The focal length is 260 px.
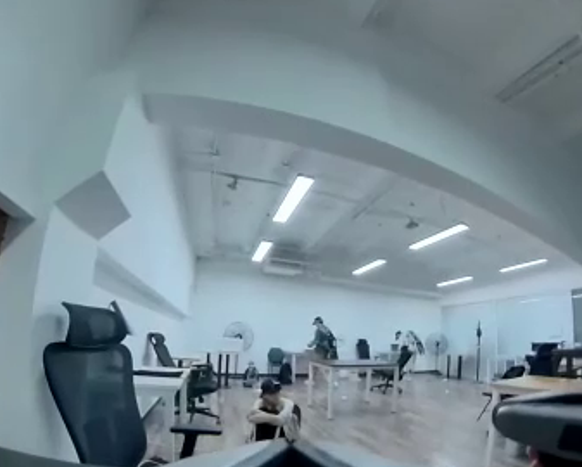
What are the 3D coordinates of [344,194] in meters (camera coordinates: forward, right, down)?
(3.981, 0.793, -0.597)

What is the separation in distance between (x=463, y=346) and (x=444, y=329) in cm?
61.4

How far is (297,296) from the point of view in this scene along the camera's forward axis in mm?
5347

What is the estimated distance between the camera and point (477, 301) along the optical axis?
5091 mm

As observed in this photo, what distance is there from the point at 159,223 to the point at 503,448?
163.64 inches

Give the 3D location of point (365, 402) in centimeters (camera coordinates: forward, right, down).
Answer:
(352.4, 124.8, 267.4)

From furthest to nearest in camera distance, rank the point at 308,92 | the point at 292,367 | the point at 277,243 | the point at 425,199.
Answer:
the point at 277,243
the point at 292,367
the point at 425,199
the point at 308,92

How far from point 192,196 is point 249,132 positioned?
286.2cm

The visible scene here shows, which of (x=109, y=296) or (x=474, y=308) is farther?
(x=474, y=308)

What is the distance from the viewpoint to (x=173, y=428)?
0.892 metres

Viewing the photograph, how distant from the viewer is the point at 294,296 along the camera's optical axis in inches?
210.33

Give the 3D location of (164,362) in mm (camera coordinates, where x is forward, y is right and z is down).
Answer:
(2633, -1526, 1451)

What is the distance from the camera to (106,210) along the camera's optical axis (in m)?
1.017

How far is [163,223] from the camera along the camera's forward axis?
261.3 centimetres

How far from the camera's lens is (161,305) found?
3168mm

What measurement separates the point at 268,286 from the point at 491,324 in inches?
192.53

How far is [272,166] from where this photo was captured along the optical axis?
11.493ft

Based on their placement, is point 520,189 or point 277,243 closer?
point 520,189

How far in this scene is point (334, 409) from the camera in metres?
3.197

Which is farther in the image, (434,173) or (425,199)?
(425,199)

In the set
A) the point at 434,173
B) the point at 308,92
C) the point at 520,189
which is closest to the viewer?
the point at 308,92

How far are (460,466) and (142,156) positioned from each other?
10.703 feet

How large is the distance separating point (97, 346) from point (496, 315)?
648.7 centimetres
